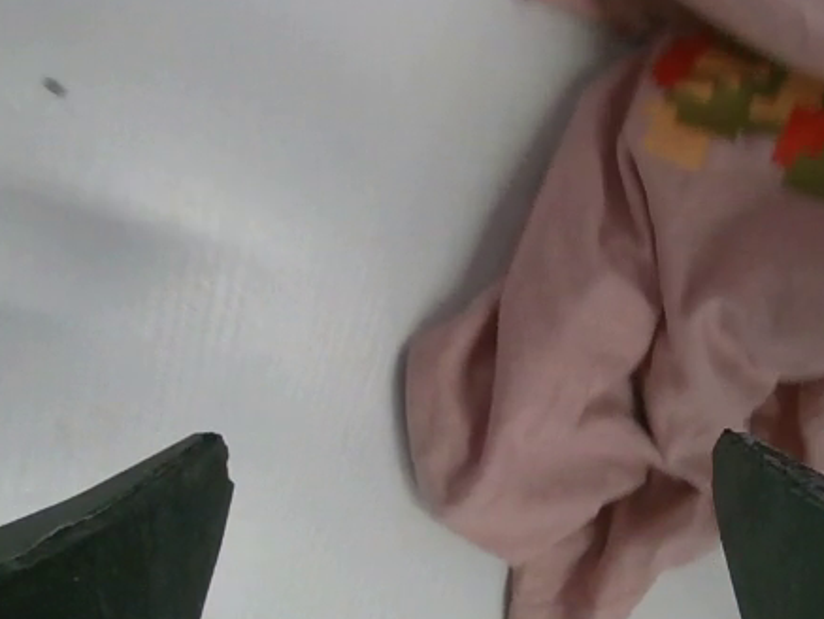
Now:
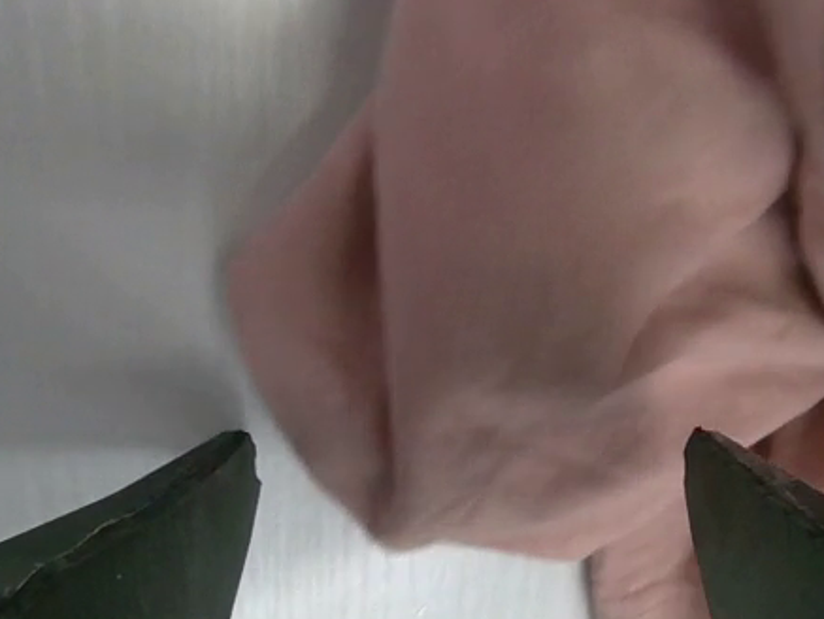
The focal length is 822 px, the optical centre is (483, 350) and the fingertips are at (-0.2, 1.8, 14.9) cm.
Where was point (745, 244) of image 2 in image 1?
[626, 387]
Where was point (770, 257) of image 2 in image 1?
[629, 393]
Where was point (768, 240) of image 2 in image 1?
[629, 386]
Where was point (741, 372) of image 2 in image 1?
[610, 456]
